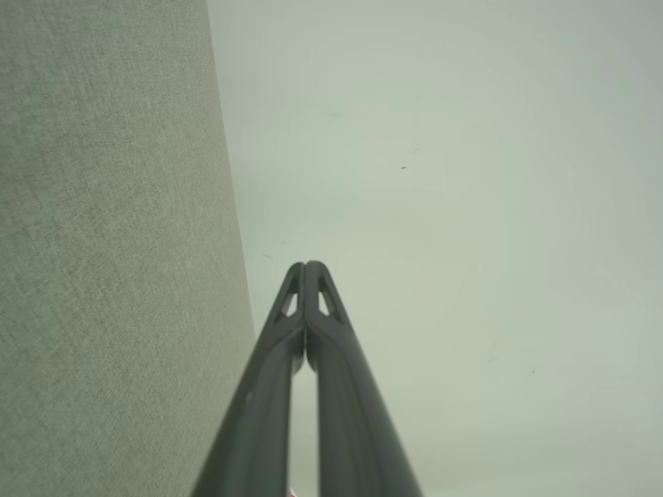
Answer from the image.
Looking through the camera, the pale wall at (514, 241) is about 580 millimeters away.
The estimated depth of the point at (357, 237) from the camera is 577 millimeters.
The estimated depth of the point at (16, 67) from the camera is 134 millimeters.
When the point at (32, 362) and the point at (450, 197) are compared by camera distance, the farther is the point at (450, 197).
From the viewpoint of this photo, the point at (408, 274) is 604 millimeters away.
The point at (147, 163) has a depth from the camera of 244 millimeters.
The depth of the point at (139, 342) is 221 millimeters.
